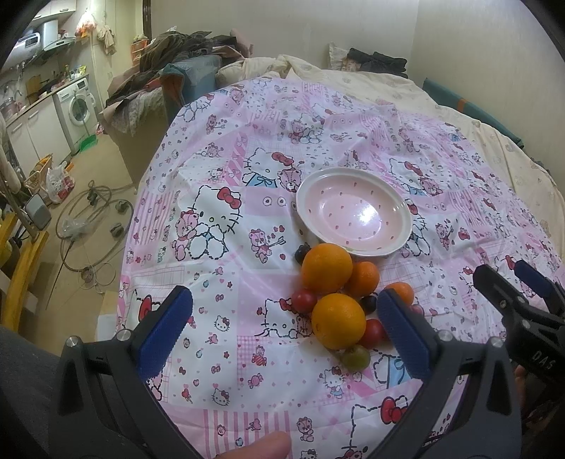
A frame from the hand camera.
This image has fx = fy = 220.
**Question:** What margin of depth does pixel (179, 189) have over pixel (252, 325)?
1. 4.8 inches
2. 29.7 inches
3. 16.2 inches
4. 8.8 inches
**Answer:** 1.

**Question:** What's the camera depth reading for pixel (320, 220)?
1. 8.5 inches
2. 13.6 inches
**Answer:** 2.

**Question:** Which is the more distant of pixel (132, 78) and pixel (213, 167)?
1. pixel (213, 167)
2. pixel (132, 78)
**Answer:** 2.

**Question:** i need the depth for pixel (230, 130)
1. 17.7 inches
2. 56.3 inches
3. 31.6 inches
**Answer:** 1.

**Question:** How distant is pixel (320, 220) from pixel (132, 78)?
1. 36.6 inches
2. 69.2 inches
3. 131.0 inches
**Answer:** 1.

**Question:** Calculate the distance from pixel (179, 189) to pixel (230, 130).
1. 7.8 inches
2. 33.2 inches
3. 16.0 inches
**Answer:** 1.

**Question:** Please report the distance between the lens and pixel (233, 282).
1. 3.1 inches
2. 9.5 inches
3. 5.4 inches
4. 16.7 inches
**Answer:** 2.

